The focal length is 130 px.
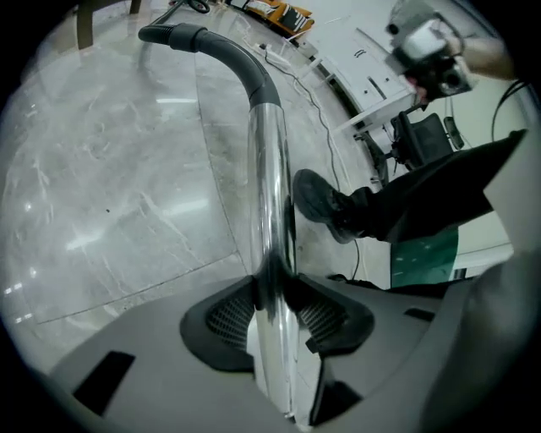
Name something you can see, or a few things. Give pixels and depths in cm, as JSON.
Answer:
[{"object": "black shoe", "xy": [318, 203], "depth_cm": 25.8}]

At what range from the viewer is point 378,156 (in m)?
0.93

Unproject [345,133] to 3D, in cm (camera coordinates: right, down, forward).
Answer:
(47.1, -55.3, 68.9)

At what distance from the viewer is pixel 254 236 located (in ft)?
0.30

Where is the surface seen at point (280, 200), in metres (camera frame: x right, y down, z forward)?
(0.005, -0.012, 0.090)

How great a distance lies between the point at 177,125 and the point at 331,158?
0.48 metres

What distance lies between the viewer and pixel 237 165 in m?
0.21

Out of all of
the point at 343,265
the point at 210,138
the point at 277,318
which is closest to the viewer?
the point at 277,318

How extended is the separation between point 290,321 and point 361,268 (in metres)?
0.51

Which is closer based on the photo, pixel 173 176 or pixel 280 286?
pixel 280 286

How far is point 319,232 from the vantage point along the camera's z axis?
1.007ft

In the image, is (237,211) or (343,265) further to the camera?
(343,265)

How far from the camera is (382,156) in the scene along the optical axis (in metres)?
0.92

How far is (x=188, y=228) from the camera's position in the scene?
0.15 metres

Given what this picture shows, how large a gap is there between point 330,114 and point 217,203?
0.84 metres

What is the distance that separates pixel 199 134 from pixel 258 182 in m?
0.18

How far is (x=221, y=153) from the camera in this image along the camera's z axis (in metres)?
0.19

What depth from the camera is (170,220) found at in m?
0.14
